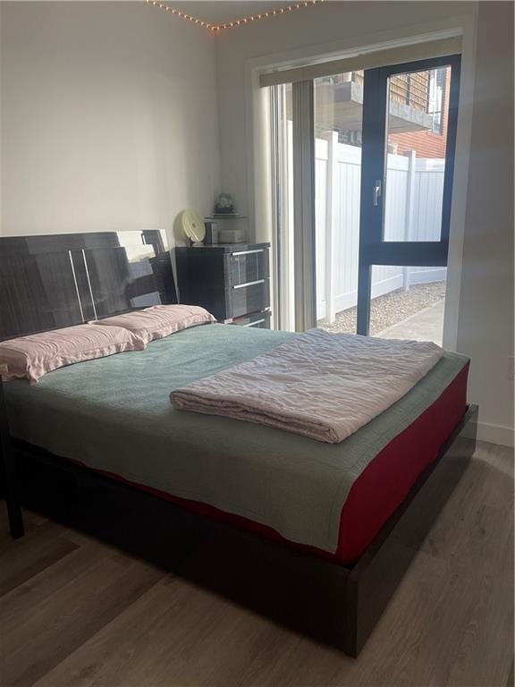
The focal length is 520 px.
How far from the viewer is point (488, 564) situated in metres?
1.96

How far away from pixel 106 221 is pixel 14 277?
0.79m

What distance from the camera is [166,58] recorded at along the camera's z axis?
11.8ft

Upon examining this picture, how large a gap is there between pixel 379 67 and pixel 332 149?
706mm

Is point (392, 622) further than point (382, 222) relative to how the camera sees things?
No

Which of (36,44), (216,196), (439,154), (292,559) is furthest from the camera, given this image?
(216,196)

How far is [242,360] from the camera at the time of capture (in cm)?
254

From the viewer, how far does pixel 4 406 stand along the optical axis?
1.98 metres

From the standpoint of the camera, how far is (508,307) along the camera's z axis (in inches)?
113

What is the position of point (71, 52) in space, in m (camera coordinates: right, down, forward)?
(-1.07, -1.67, 3.01)

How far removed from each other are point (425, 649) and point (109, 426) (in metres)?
1.27

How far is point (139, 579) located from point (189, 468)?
1.73 feet

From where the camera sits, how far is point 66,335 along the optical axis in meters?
2.62

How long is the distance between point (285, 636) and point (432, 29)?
128 inches

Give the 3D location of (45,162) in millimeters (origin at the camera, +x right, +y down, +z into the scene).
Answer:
(-1193, -1017, 2943)

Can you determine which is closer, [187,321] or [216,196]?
[187,321]

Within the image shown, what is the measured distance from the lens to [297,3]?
349 cm

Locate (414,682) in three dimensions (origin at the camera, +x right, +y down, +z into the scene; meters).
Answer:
(0.44, 0.96, 1.48)

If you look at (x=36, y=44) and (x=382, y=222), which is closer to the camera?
(x=36, y=44)

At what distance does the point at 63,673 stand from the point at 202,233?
3033 mm

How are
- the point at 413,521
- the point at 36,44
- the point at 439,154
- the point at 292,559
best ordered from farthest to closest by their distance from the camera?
1. the point at 439,154
2. the point at 36,44
3. the point at 413,521
4. the point at 292,559

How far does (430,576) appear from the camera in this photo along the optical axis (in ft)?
6.24

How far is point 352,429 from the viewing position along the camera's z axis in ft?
5.39
